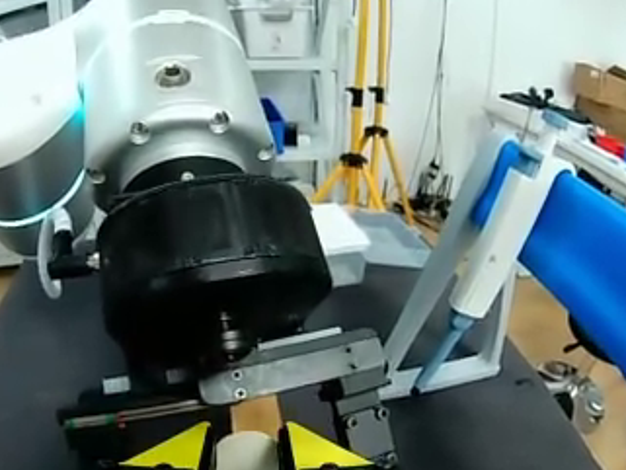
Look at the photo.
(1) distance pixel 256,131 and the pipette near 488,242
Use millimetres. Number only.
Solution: 159
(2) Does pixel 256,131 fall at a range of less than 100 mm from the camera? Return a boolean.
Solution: false
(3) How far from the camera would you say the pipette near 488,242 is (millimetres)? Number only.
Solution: 245
